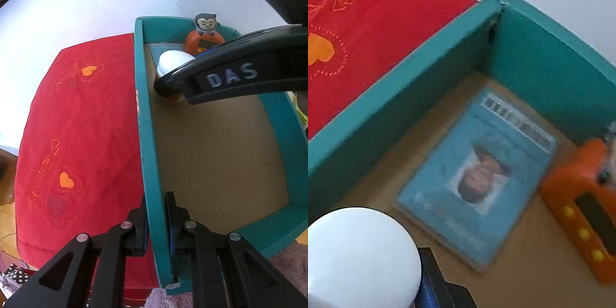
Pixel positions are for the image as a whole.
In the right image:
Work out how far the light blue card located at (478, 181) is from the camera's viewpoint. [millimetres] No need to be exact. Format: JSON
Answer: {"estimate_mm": 169}
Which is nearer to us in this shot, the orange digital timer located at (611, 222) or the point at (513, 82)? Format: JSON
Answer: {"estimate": "orange digital timer located at (611, 222)"}
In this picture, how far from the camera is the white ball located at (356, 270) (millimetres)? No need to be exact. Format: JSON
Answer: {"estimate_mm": 89}
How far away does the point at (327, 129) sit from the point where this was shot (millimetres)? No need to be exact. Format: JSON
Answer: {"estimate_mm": 113}
